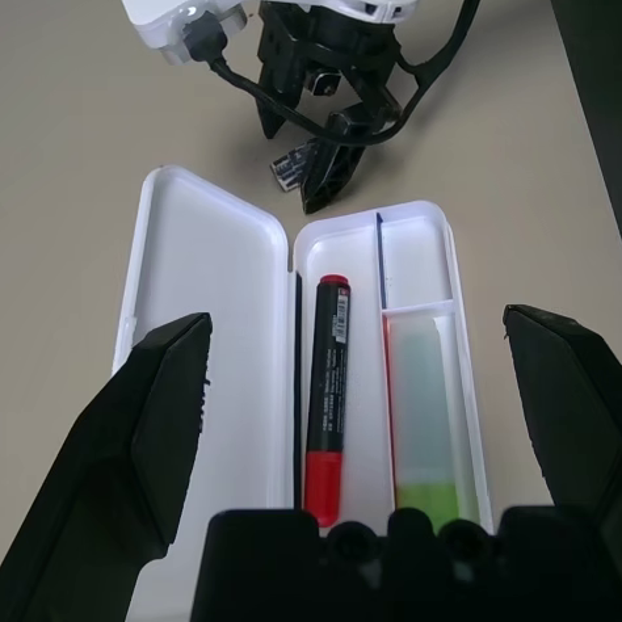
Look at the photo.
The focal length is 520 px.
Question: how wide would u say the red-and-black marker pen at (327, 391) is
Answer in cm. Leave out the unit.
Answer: 1.7

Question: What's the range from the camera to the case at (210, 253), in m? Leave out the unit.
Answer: 0.259

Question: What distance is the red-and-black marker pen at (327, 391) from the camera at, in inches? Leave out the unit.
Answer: 10.0

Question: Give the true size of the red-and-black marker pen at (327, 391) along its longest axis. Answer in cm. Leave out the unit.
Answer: 12.4

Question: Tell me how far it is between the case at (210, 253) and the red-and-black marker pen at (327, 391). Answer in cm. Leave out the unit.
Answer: 8.9

